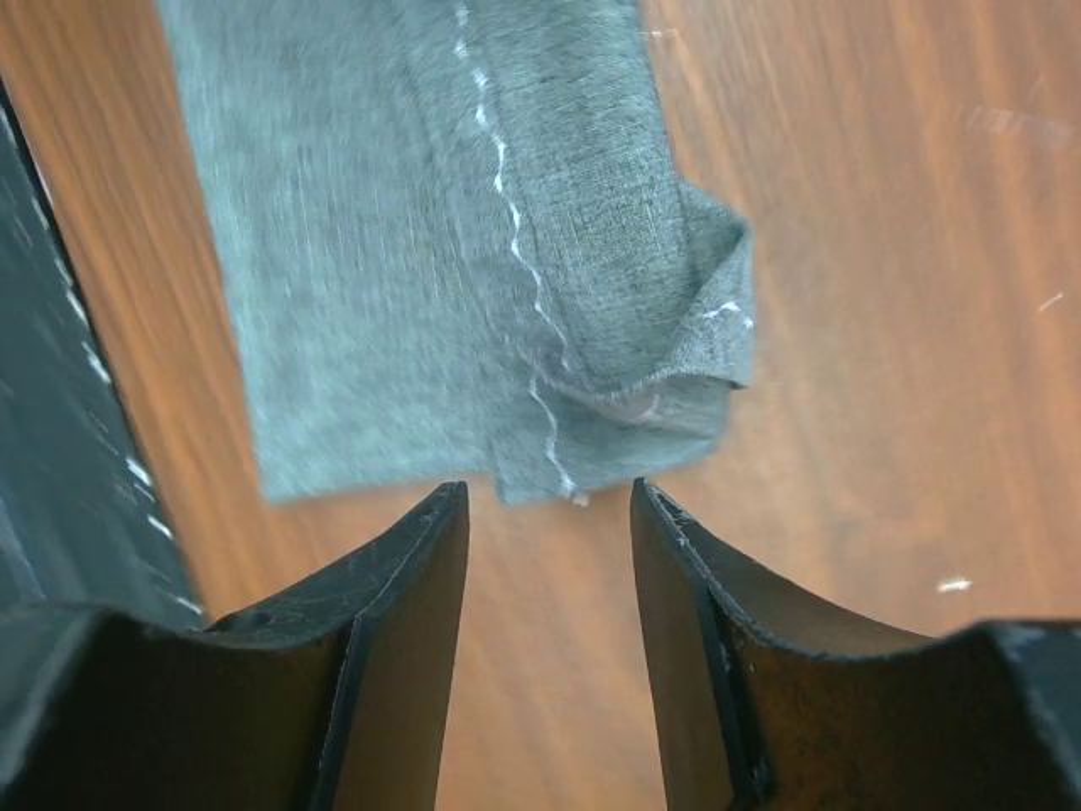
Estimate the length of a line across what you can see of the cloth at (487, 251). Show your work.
Actual span ≈ 17.9 cm
Opposite edges: (218, 251), (749, 251)
Span in the image = 749 - 218 = 531 px
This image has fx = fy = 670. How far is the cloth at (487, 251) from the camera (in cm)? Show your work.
Distance = focal length × actual span / span in the image = 670 × 17.9 / 531 = 22.6 cm
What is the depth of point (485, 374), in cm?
23.5
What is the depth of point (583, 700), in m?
0.26
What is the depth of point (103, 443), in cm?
25.7
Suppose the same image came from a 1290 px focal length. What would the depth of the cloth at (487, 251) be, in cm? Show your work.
Distance = focal length × actual span / span in the image = 1290 × 17.9 / 531 = 43.5 cm
